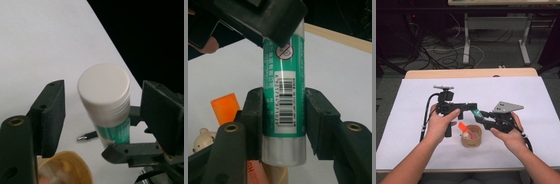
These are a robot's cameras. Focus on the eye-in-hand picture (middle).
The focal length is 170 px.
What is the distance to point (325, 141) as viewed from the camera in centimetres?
7.5

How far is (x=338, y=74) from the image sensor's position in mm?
359

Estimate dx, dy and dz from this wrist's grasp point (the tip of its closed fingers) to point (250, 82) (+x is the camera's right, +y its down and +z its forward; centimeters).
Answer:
(-6.6, -2.7, 24.5)

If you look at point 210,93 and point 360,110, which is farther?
point 210,93

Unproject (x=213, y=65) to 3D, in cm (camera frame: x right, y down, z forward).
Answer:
(-17.3, -6.9, 42.3)

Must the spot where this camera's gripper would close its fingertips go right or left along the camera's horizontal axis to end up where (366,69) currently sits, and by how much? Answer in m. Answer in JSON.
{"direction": "right", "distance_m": 0.181}

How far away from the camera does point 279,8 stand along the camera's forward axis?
7.4 cm

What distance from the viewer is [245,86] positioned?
1.148 ft

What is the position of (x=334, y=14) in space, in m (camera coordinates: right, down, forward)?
(0.456, -0.661, 1.440)

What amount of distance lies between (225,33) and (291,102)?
0.64 m

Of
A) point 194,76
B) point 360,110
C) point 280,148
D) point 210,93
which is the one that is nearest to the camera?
point 280,148

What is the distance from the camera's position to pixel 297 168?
21.6 centimetres

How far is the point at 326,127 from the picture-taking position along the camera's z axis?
0.07m

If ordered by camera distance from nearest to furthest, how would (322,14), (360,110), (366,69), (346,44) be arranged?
(360,110), (366,69), (346,44), (322,14)

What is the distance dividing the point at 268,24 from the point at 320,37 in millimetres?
462

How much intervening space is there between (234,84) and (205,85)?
6.7 centimetres

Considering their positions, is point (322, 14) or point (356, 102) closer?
point (356, 102)

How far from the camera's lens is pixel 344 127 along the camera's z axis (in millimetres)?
71

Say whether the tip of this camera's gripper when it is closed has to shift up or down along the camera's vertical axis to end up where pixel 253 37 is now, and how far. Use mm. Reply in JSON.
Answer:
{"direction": "up", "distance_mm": 51}

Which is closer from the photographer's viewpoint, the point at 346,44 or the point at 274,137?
the point at 274,137

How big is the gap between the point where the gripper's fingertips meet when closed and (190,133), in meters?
0.22

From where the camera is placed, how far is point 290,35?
8.2 cm

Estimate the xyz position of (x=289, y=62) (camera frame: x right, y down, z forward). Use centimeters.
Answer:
(0.5, -1.5, 8.8)

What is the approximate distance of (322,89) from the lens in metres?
0.33

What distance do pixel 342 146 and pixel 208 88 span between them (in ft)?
1.11

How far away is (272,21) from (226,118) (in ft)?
0.33

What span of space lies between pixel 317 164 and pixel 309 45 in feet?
1.10
